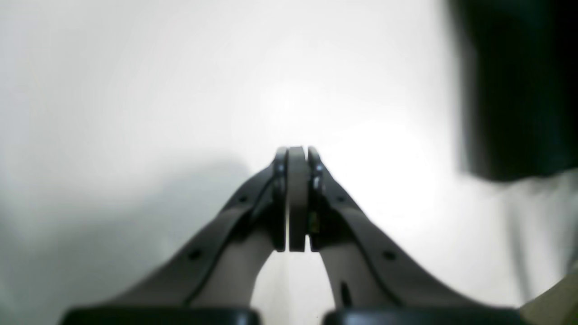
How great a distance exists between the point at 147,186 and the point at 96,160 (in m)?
0.031

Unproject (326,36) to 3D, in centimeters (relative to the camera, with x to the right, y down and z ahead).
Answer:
(2.1, -8.3, 15.8)

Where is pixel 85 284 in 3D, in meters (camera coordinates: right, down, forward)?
(-0.113, 0.065, 0.131)

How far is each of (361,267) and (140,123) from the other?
5.50 inches

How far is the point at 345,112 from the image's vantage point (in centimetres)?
16.1

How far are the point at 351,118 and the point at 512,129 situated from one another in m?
0.134

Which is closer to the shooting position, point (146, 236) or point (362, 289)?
point (362, 289)

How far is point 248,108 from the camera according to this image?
0.150 meters

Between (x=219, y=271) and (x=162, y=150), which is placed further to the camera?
(x=162, y=150)

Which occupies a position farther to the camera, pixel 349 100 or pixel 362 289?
pixel 349 100

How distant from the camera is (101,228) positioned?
0.439 feet

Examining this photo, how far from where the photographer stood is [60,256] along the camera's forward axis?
5.11 inches

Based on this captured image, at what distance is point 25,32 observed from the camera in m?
0.131

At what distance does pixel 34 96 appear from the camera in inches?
5.18

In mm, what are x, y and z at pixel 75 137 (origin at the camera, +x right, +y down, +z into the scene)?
(-121, -15, 134)

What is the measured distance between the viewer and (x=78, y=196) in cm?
13.3

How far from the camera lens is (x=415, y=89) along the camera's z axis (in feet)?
0.564

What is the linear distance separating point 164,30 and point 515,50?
0.803 feet

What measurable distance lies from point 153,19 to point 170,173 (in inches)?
3.60

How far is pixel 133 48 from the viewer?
0.461 ft

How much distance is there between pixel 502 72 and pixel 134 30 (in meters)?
0.255
